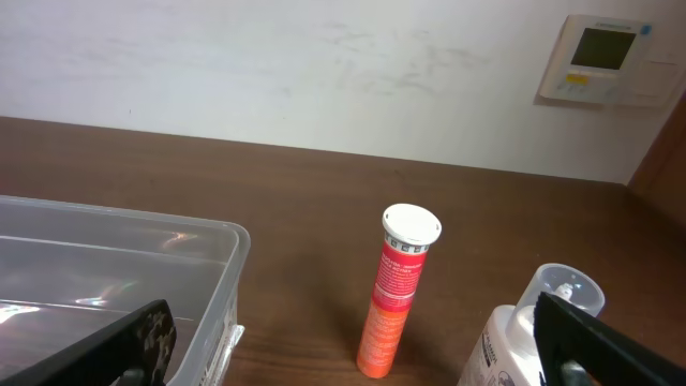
If the white bottle at (504, 364) gets towed away from the middle of the image, which side goes first, right or left?
a: left
b: right
=> b: right
Would shoving the white bottle at (504, 364) rightward bring it closer to the middle of the picture?
a: yes
b: no
=> b: no
